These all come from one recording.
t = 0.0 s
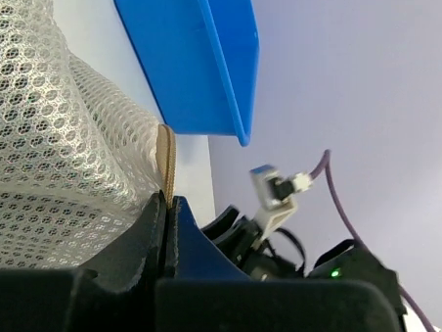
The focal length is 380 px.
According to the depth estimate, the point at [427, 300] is 777 millimeters from the camera.
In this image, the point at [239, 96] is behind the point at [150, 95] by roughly 123 millimeters.
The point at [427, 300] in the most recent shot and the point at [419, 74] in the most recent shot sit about 442 millimeters from each other.
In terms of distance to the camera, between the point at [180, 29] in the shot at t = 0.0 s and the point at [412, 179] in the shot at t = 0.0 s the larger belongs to the point at [412, 179] in the shot at t = 0.0 s.
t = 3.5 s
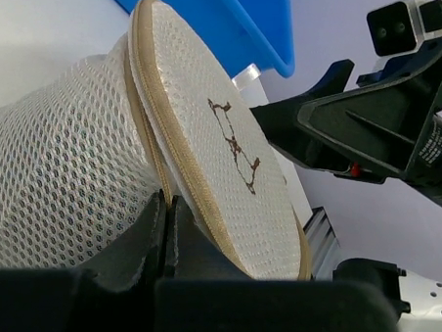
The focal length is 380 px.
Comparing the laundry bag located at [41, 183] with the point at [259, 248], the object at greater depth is the point at [259, 248].
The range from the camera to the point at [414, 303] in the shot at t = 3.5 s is 463 millimeters.
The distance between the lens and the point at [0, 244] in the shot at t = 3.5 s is 156 millimeters.
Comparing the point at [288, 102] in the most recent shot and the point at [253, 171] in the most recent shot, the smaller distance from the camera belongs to the point at [253, 171] in the most recent shot.
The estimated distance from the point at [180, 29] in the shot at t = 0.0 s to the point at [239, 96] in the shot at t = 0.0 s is 234 millimeters.
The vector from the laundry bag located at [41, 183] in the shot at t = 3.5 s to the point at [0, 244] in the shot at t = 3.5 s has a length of 36 millimeters.
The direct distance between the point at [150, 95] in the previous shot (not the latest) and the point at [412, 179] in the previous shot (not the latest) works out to 542 millimeters.
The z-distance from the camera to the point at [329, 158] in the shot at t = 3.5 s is 317 millimeters.
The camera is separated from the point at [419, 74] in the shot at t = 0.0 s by 782 millimeters.
